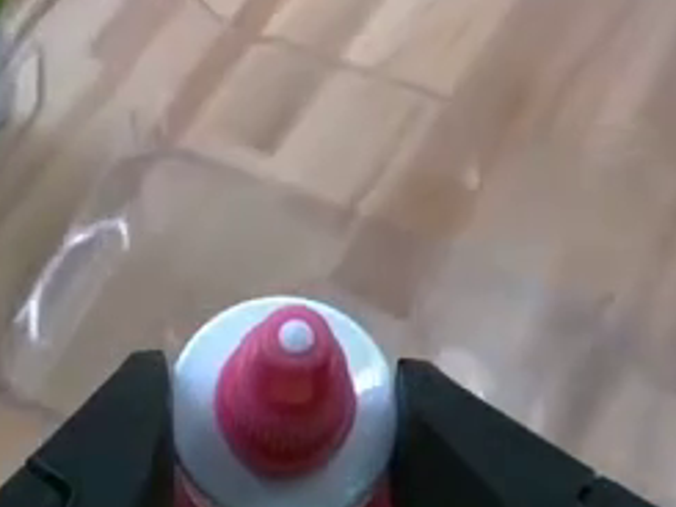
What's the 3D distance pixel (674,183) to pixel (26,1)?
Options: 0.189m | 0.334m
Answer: 0.334m
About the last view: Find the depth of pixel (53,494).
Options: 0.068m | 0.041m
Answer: 0.068m
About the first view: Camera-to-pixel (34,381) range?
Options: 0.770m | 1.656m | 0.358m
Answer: 0.358m
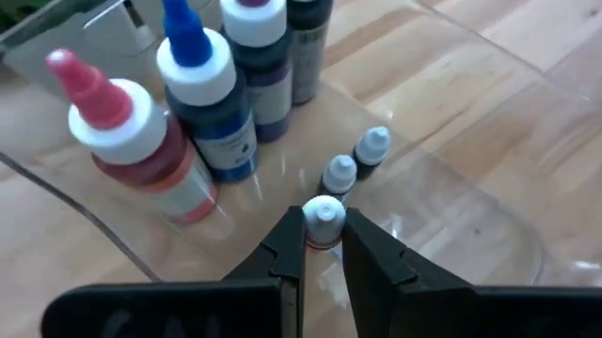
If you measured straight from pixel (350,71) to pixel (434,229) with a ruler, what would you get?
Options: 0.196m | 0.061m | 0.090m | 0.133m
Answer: 0.133m
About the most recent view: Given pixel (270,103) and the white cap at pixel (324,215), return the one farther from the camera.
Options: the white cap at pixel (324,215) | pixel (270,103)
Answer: pixel (270,103)
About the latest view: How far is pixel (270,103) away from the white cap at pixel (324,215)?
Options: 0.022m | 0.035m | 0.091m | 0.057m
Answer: 0.091m
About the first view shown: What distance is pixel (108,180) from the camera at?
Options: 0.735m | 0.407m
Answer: 0.407m
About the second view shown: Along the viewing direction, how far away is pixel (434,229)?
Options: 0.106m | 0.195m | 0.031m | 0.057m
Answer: 0.195m
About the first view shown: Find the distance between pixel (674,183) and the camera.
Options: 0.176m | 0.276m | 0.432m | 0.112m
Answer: 0.432m
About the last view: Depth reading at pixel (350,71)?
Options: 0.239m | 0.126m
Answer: 0.239m
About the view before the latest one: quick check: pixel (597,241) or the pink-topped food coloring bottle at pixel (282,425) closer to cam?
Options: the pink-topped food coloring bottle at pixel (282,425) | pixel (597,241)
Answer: the pink-topped food coloring bottle at pixel (282,425)
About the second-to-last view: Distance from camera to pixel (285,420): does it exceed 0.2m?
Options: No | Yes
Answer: No
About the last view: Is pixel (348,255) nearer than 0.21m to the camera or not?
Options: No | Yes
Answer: Yes
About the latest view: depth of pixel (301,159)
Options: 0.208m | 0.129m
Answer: 0.208m
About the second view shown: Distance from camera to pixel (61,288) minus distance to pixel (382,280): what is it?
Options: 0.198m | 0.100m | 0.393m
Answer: 0.100m
